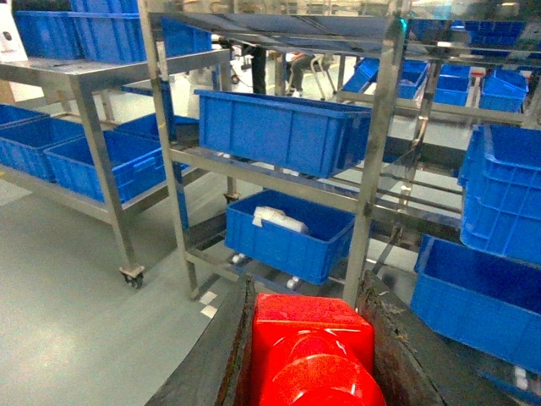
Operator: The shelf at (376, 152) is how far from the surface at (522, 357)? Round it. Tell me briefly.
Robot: About 28 inches.
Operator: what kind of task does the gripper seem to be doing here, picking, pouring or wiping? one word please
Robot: picking
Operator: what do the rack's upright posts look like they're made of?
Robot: grey metal
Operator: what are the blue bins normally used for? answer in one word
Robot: storage
